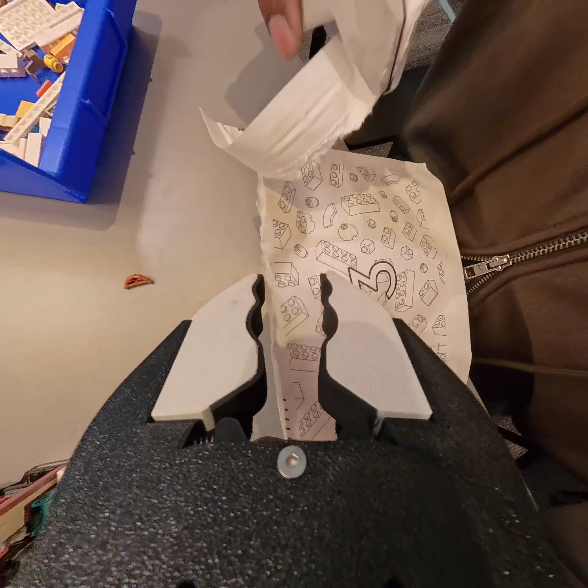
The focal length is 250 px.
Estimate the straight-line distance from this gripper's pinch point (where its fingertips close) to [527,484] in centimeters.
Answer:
38.3

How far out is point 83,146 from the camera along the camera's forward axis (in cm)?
17.8

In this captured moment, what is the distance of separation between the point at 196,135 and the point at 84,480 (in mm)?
262

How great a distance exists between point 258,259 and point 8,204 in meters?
0.21

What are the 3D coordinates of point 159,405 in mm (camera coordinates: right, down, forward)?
(-35, 29, 64)

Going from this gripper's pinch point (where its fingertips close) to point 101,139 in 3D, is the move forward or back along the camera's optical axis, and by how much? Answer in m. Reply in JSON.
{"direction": "forward", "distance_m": 0.052}

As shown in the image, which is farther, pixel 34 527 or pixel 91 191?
pixel 91 191

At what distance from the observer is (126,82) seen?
0.23m

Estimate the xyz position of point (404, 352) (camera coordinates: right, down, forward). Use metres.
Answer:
(0.035, 0.019, 0.079)

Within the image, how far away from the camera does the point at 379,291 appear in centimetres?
16.7

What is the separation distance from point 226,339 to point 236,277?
0.448 feet

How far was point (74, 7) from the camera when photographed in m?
0.22

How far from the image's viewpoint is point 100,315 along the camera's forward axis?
0.652 ft

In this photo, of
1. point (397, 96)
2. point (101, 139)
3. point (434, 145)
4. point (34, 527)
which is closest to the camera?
point (34, 527)

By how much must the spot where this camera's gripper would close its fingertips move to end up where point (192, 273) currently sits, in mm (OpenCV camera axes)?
(-86, -8, 67)

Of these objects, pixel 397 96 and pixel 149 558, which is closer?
pixel 149 558

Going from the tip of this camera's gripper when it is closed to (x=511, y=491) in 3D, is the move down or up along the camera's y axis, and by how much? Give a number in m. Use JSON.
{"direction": "down", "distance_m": 0.049}

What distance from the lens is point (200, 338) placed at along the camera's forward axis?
85 millimetres

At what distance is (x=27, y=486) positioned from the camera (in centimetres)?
16.5

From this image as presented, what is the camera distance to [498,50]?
0.16 metres

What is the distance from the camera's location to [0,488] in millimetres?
175

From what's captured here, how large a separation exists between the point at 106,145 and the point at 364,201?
0.756 feet

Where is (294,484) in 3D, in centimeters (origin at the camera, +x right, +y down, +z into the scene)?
(0.0, 3.6, 4.7)

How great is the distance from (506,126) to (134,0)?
0.31 metres

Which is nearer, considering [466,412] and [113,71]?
[466,412]

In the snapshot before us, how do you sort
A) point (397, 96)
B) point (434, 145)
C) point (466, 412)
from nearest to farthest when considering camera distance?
point (466, 412) → point (434, 145) → point (397, 96)

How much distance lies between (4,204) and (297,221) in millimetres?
247
